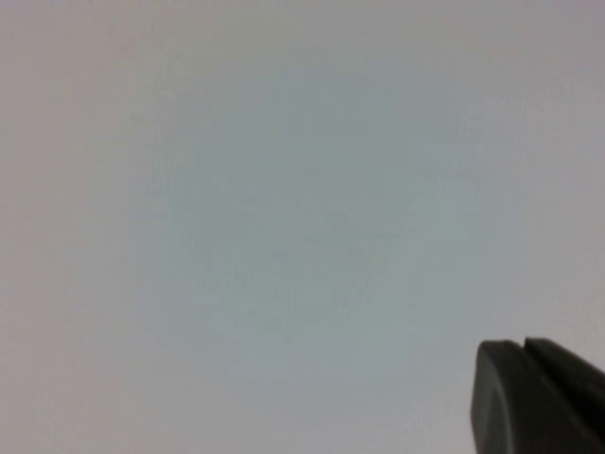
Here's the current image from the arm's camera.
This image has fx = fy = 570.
Question: is the camera less than 60 cm away from point <506, 74>
Answer: Yes

Question: How far into the scene is point <200, 204>, counting from the camera? In cm, please.
Answer: Somewhere near 33.9 cm.

Question: Could you tell me how far apart point <166, 223> and point <329, 249> really are? In cm, please.
Answer: I get 9.7 cm.

Question: Camera distance of point <60, 134>? In cm, please.
Answer: 34.3 cm.

Question: Estimate depth: point <225, 63>. In cm, please.
Answer: It's 34.0 cm away.

Question: How far is it from point <60, 134> over to point <200, 204>? In cm, please.
Answer: approx 9.3 cm

Question: Is point <21, 345> less than 67 cm from the camera?
Answer: Yes

